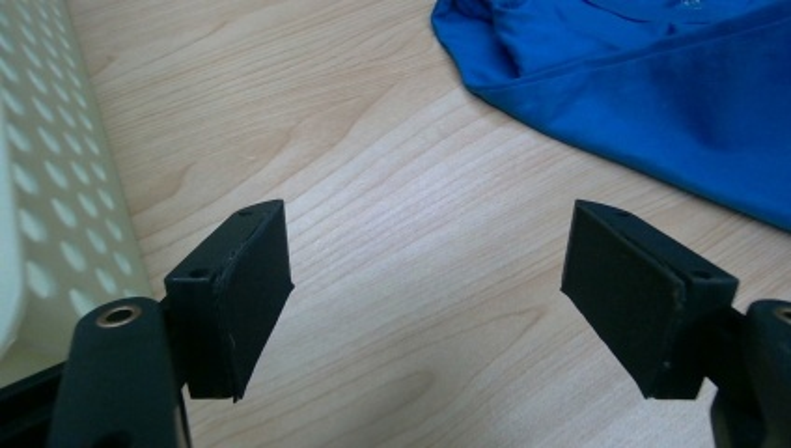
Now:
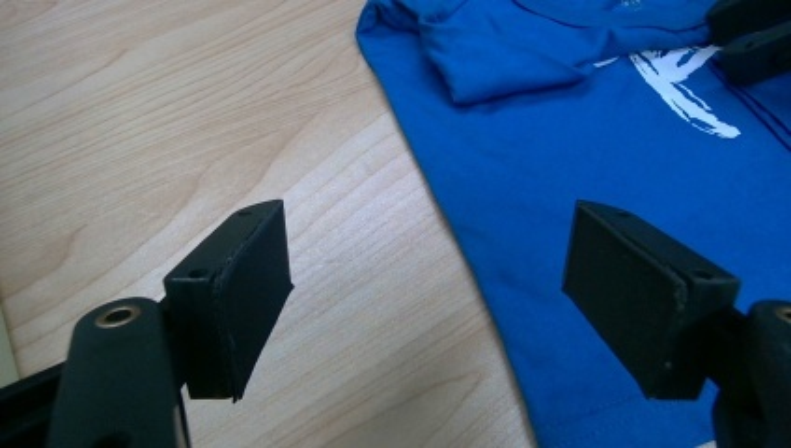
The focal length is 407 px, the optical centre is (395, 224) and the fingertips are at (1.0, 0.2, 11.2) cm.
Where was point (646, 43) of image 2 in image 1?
[704, 37]
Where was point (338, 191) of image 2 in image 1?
[414, 150]
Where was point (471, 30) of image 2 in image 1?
[542, 17]
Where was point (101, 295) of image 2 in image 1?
[208, 220]
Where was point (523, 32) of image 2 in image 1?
[587, 22]
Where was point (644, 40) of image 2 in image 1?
[704, 31]
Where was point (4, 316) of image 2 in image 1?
[132, 229]
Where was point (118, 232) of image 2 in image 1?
[222, 170]
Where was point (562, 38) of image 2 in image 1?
[623, 29]
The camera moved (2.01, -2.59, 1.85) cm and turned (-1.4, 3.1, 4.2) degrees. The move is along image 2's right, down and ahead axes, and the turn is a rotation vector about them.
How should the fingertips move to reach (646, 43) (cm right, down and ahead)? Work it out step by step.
Match in image 1: (704, 37)
Lens distortion: small
Without the rotation = (704, 37) rotated by (1.4, -3.1, -4.2) degrees = (660, 11)
Shift in y = 11 - 43 = -32 px
Pixels from centre = 11 - 224 = -213 px
Depth = (focal length * move down - pixels from centre * move ahead) / shift = (407 * (-2.59) - (-213) * 1.85) / (-32) = (-1054.13 - (-394.05)) / (-32) = -660.08 / (-32) = 20.6 cm
Right of the camera ~ 12.9 cm
Down from the camera ~ -9.2 cm
Offset = (right, down, depth) - fingertips = (12.9, -9.2, 20.6) - (1.0, 0.2, 11.2) = (11.9, -9.4, 9.4) cm
Between the fingers? no
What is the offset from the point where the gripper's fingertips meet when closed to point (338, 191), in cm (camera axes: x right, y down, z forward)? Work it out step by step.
Match in image 1: (414, 150)
Lens distortion: small
Without the rotation = (414, 150) rotated by (1.4, -3.1, -4.2) degrees = (386, 139)
Shift in y = 139 - 191 = -52 px
Pixels from centre = 139 - 224 = -85 px
Depth = (focal length * move down - pixels from centre * move ahead) / shift = (407 * (-2.59) - (-85) * 1.85) / (-52) = (-1054.13 - (-157.25)) / (-52) = -896.88 / (-52) = 17.2 cm
Right of the camera = (x - centre x) * depth / focal length = (338 - 395) * 17.2 / 407 = -2.4 cm
Down from the camera = (y - centre y) * depth / focal length = (191 - 224) * 17.2 / 407 = -1.4 cm
Offset = (right, down, depth) - fingertips = (-2.4, -1.4, 17.2) - (1.0, 0.2, 11.2) = (-3.4, -1.6, 6.0) cm
Between the fingers? no
